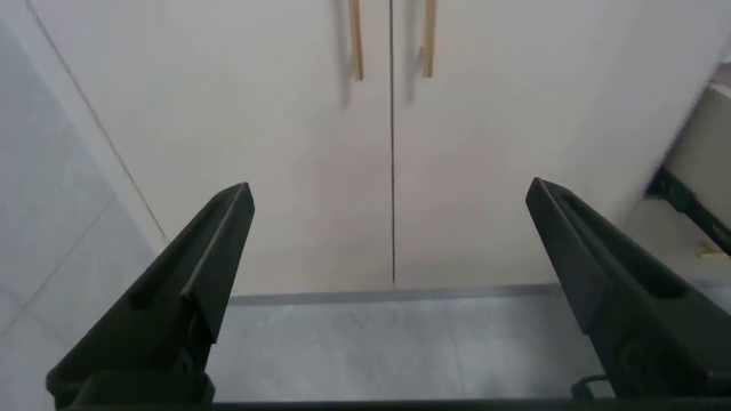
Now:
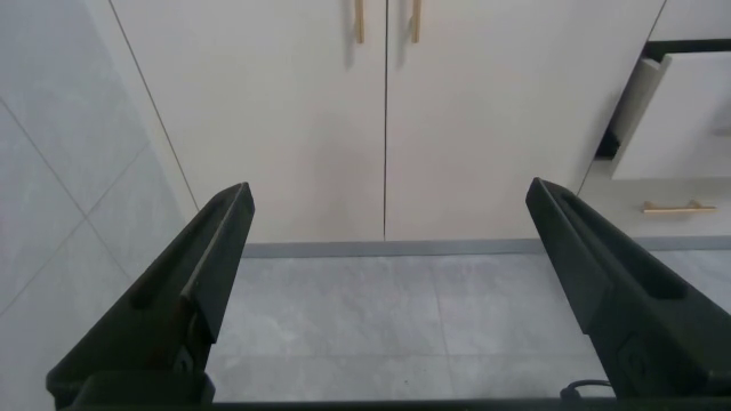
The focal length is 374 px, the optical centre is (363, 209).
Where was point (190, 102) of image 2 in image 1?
[158, 149]
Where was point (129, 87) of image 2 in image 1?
[85, 135]
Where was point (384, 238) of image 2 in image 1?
[393, 286]
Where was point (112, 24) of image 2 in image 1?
[54, 64]
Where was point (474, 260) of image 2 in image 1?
[496, 304]
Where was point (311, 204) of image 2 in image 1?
[308, 255]
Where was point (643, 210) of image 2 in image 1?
[700, 255]
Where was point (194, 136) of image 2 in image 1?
[168, 186]
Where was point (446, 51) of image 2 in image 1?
[466, 84]
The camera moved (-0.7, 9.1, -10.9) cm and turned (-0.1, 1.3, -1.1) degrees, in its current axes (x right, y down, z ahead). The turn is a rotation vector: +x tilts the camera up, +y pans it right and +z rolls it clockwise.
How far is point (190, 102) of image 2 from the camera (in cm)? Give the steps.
In image 1: (158, 149)
Lens distortion: small
With the camera's turn undone = (158, 149) rotated by (0.1, -1.3, 1.1) degrees = (148, 143)
Disparity in x = 148 - 190 = -42 px
Pixels from centre = 148 - 363 = -215 px
Depth = (focal length × move right - pixels from centre × move ahead) / disparity = (374 × (-0.7) - (-215) × (-10.9)) / (-42) = (-261.8 - 2343.5) / (-42) = -2605.3 / (-42) = 62.0 cm
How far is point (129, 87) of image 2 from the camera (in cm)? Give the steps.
In image 1: (85, 135)
Lens distortion: small
With the camera's turn undone = (85, 135) rotated by (0.1, -1.3, 1.1) degrees = (73, 128)
Disparity in x = 73 - 129 = -56 px
Pixels from centre = 73 - 363 = -290 px
Depth = (focal length × move right - pixels from centre × move ahead) / disparity = (374 × (-0.7) - (-290) × (-10.9)) / (-56) = (-261.8 - 3161) / (-56) = -3422.8 / (-56) = 61.1 cm
